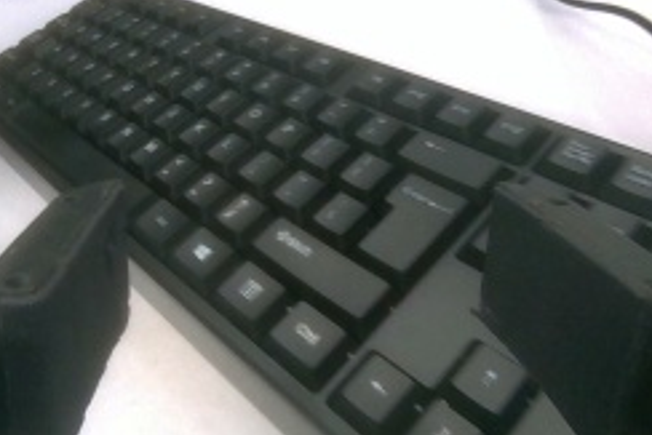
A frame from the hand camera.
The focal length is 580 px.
Work out how far the keyboard at column 311, row 166 is from the camera's viewpoint. No need to be exact. Spell it out. -> Eight inches.
More than 1.5 inches wide: is that true of the Shift key at column 305, row 262? -> No.
